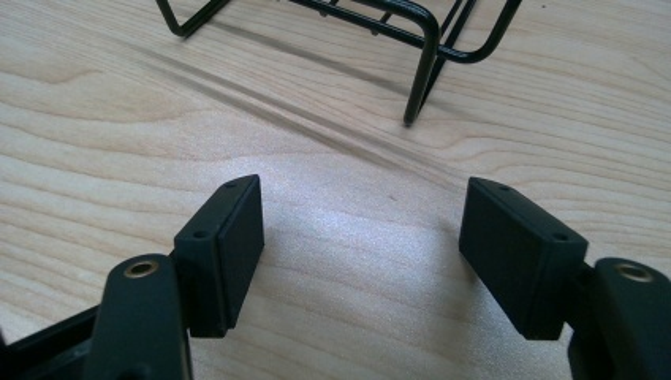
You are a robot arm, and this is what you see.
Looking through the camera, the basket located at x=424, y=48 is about 10 centimeters away.
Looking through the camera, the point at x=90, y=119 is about 13 centimeters away.
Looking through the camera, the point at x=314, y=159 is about 12 centimeters away.
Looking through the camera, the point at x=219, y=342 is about 9 centimeters away.
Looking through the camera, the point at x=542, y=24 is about 16 centimeters away.
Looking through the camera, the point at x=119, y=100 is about 13 centimeters away.
